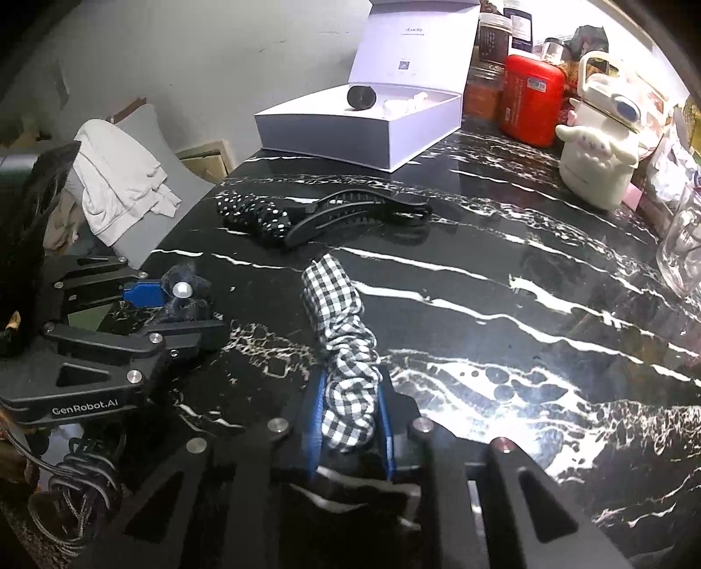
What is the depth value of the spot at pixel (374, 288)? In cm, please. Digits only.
16.4
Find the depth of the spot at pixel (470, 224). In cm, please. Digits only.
19.2
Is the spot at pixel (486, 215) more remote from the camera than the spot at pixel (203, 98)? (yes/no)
No.
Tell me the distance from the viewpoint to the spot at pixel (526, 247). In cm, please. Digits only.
17.3
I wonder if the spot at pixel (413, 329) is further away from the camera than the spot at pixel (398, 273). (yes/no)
No.
